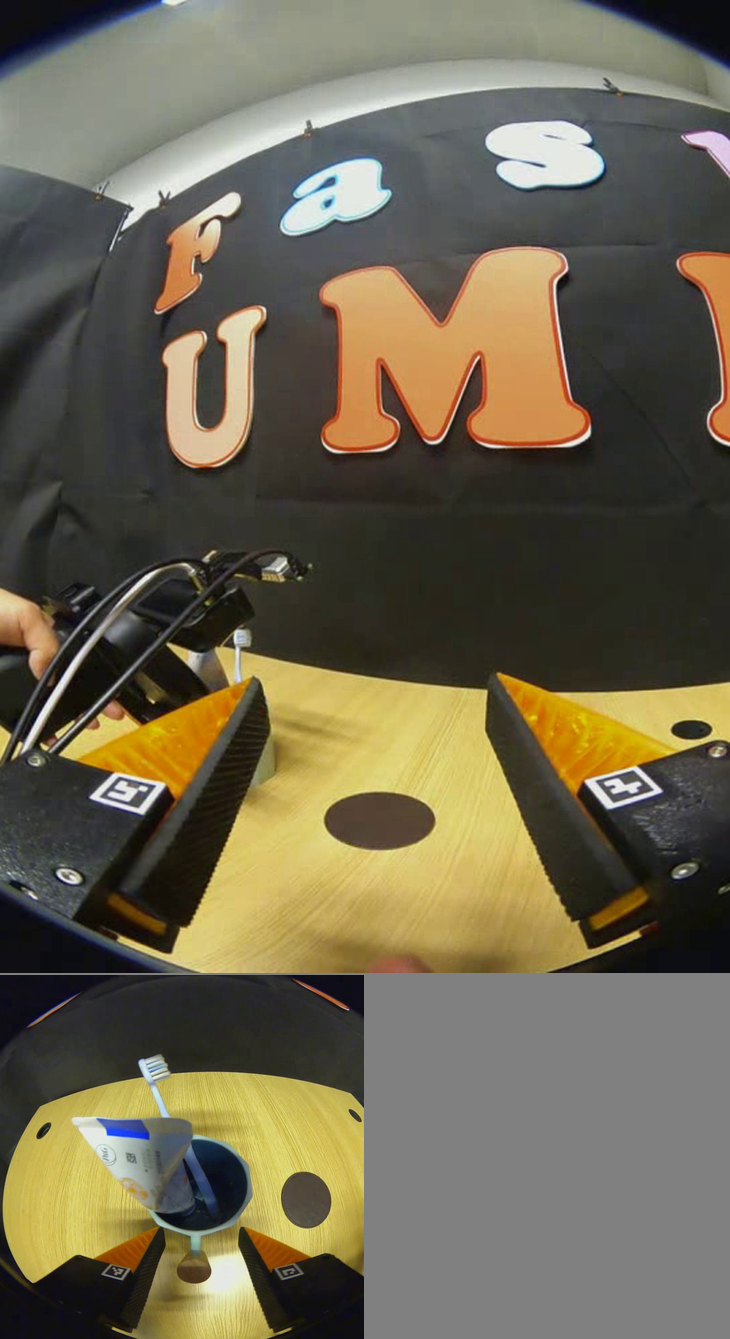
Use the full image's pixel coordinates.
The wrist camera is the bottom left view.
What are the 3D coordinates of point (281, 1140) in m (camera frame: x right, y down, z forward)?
(0.186, -0.038, 0.261)

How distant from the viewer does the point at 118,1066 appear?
1.022ft

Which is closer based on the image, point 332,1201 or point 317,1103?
point 332,1201

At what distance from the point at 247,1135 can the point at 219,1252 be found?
22.5cm

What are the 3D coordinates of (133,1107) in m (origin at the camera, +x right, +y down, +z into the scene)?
(-0.111, -0.125, 0.336)

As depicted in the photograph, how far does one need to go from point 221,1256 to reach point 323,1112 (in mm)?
454

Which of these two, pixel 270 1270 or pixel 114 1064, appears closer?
pixel 270 1270

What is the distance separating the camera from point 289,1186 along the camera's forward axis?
21.2 cm

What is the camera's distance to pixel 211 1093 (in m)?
0.337

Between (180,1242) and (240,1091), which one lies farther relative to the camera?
(240,1091)

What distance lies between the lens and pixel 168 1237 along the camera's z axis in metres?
0.193

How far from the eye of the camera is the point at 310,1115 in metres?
0.290

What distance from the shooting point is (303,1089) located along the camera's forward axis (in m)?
0.327

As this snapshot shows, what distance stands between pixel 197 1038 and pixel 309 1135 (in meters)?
0.331

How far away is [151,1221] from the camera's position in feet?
0.687

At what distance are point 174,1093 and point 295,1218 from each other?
368mm

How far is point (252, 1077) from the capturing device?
0.353 metres

